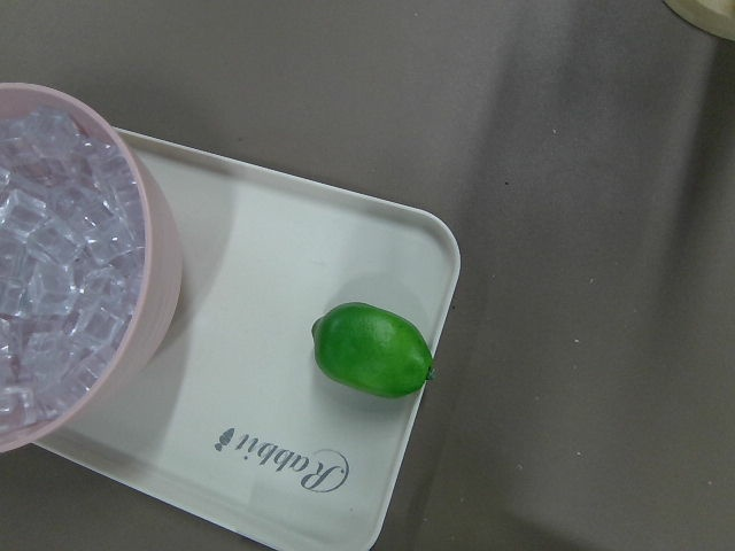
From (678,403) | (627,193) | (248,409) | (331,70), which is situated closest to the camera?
(678,403)

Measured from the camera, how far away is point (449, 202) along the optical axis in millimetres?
341

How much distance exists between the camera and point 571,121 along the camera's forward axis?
0.335m

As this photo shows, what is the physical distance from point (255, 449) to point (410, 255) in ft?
0.520

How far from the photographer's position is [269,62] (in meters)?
0.378

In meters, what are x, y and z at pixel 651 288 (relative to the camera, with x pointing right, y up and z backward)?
(0.167, -0.009, -0.313)

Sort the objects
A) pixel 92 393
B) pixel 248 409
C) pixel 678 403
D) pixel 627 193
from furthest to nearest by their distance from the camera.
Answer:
pixel 248 409 > pixel 627 193 > pixel 678 403 > pixel 92 393

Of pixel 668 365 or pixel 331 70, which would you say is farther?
pixel 331 70

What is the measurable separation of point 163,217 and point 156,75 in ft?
0.543

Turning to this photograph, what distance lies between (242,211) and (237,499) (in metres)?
0.188

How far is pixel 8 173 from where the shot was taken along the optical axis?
0.323 metres

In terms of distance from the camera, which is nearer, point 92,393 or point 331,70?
point 92,393

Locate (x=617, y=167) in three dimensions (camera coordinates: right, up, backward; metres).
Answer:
(0.152, 0.066, -0.326)

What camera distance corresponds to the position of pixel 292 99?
1.216 feet

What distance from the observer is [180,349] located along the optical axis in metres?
0.358

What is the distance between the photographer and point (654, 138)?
32.4cm

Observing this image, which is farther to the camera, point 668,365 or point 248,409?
point 248,409

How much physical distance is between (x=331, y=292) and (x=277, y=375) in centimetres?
6.4

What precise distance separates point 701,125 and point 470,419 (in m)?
0.226

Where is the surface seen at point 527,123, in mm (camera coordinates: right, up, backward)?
(101, 96, -339)

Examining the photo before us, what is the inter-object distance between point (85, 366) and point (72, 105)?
0.468 feet

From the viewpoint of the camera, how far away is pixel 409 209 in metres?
0.336

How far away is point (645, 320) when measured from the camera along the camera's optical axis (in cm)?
31.1
